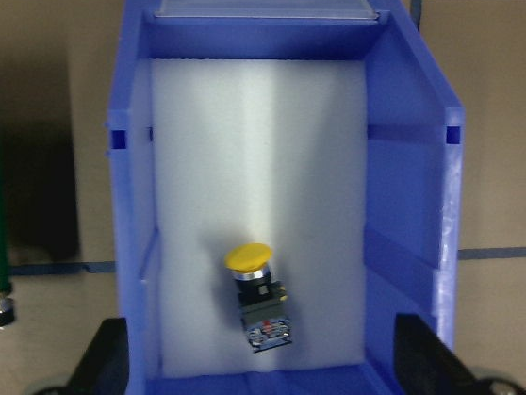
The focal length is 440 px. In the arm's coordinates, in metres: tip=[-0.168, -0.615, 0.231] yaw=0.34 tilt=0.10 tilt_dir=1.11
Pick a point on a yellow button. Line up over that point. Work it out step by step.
Yellow button: pixel (248, 257)
Going straight down, the gripper lands at: (224, 230)
Offset right in the image: about 0.017 m
Offset up in the image: about -0.018 m
Image right, in the arm's axes = (cos(yaw), sin(yaw)) = (cos(0.34), sin(0.34)) = (0.943, 0.333)
Image up, in the arm's axes = (-sin(yaw), cos(yaw)) = (-0.333, 0.943)
Move = offset right * image right + offset up * image up = 0.017 * (0.943, 0.333) + (-0.018) * (-0.333, 0.943) = (0.022, -0.011) m
Goal = tip + move = (-0.168, -0.615) + (0.022, -0.011) = (-0.146, -0.626) m
Distance to move = sqrt(0.022^2 + (-0.011)^2) = 0.025 m
Already lined up (within 0.02 m)? 0.025 >= 0.02, so no
